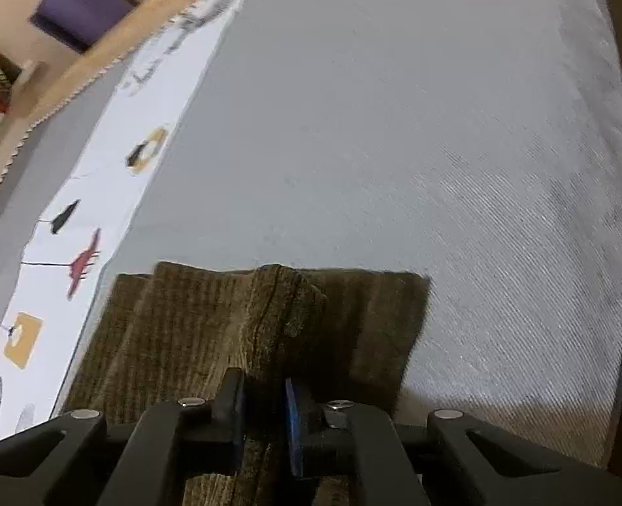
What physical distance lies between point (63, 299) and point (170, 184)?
0.579ft

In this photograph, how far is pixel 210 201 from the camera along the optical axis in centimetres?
33.7

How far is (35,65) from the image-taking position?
1.292 metres

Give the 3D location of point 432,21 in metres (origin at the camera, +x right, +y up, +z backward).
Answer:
(0.077, 0.140, -0.269)

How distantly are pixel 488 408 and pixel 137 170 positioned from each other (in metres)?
0.419

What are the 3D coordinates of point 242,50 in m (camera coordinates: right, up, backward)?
(-0.063, 0.195, -0.440)

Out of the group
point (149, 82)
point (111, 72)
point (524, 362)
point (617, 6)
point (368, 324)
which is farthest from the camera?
point (111, 72)

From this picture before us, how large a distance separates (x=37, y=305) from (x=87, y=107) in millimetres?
485

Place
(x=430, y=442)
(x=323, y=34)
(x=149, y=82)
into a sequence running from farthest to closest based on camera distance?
(x=149, y=82) > (x=323, y=34) > (x=430, y=442)

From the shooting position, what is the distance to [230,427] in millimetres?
95

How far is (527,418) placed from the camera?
0.463 ft

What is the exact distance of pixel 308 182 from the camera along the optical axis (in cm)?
27.1

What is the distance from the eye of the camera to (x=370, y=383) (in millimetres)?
175

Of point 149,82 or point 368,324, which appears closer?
point 368,324

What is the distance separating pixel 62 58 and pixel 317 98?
1382 mm

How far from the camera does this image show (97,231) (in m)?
0.466

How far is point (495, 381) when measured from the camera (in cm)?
15.4

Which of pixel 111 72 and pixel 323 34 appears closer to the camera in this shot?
pixel 323 34

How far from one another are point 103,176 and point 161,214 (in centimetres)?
21.4

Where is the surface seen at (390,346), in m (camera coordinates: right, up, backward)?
(0.030, -0.035, -0.180)

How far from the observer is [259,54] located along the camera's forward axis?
406mm

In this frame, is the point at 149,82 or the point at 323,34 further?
the point at 149,82

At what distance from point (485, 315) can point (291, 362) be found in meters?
0.074
